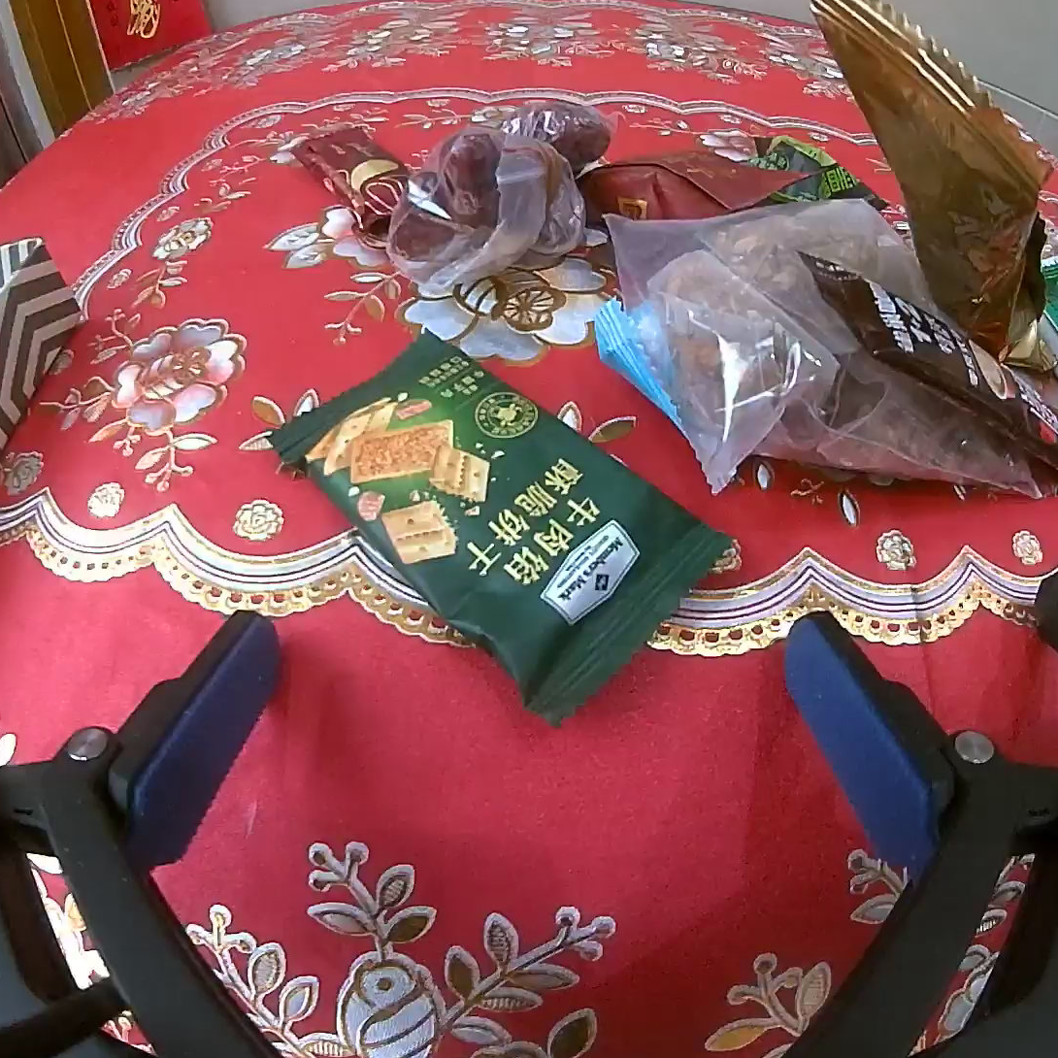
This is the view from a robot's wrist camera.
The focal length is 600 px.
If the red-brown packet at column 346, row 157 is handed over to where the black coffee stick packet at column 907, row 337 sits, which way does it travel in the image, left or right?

right

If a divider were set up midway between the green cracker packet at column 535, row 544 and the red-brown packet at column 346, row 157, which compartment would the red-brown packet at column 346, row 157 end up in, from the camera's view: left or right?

left

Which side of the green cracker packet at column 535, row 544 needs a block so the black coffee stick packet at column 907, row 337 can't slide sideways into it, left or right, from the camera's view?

right

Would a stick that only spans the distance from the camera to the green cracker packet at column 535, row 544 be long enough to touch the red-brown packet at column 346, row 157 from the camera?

no

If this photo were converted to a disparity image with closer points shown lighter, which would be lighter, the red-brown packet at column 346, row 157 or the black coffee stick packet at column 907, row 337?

the black coffee stick packet

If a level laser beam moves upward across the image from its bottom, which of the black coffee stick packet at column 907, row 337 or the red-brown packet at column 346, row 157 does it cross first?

the black coffee stick packet

